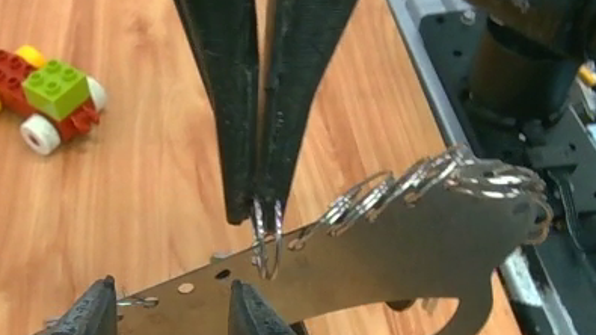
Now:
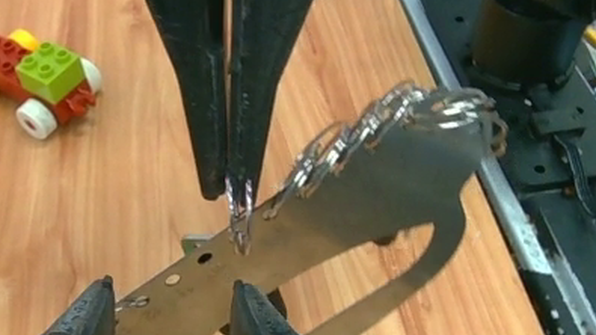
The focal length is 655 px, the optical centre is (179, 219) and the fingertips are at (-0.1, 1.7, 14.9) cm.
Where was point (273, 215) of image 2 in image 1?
[299, 246]
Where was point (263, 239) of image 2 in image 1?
[285, 268]
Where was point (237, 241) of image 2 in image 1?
[258, 264]
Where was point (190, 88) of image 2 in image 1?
[225, 104]
